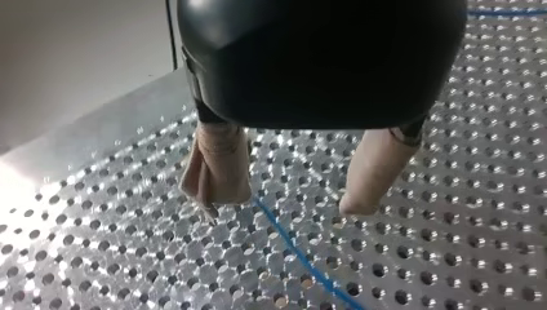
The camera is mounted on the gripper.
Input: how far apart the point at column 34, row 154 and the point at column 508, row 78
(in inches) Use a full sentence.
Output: A string stretched from the point at column 34, row 154 to the point at column 508, row 78 would measure 15.4 in.
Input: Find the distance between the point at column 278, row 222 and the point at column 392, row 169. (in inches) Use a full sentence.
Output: The distance from the point at column 278, row 222 to the point at column 392, row 169 is 5.7 in.
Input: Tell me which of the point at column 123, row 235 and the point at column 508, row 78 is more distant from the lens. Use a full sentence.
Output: Between the point at column 123, row 235 and the point at column 508, row 78, the more distant from the lens is the point at column 508, row 78.
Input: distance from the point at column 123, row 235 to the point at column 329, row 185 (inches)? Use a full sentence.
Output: The Euclidean distance from the point at column 123, row 235 to the point at column 329, row 185 measures 5.9 in.
